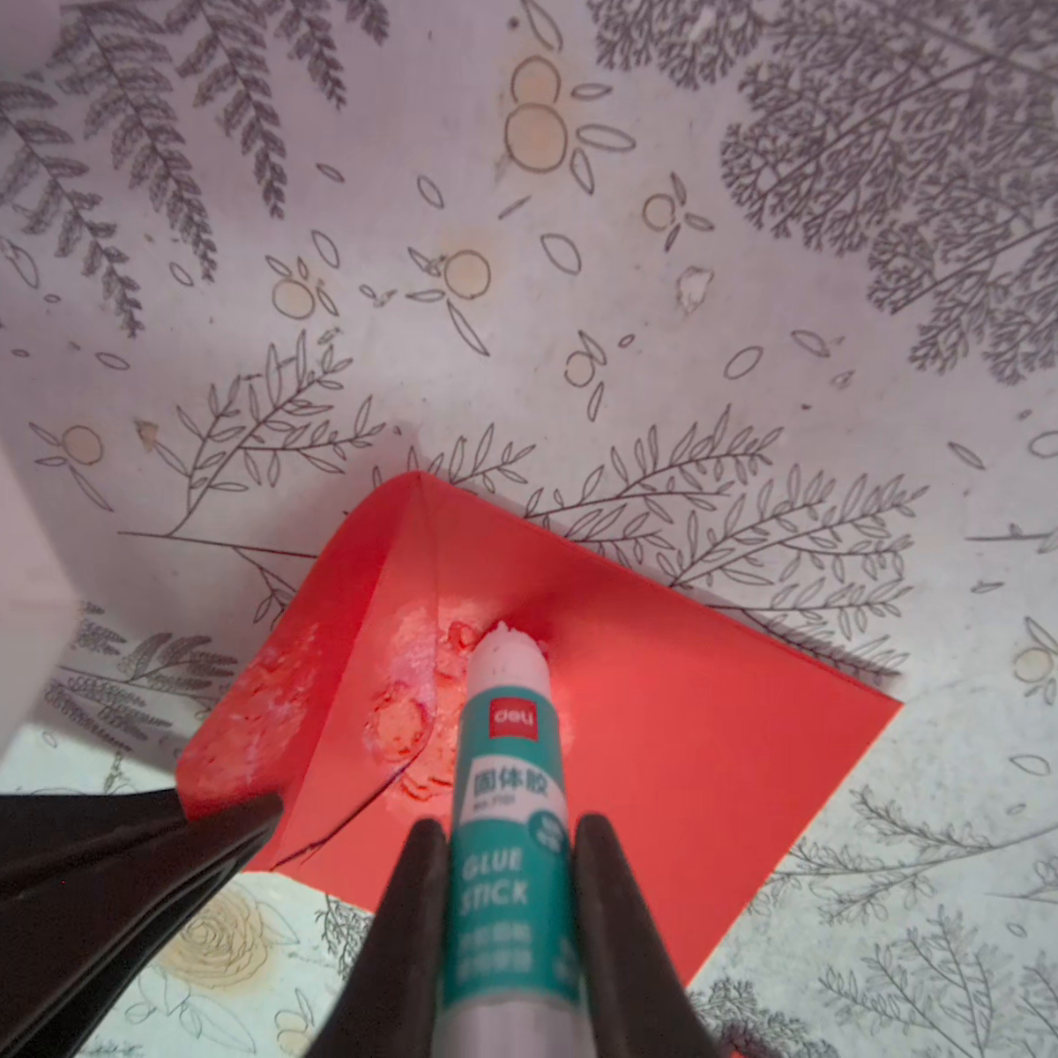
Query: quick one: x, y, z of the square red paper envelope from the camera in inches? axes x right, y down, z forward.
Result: (1.9, 1.8, 5.4)
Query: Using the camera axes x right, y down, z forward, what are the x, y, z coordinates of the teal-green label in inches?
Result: (0.0, 1.8, 2.9)
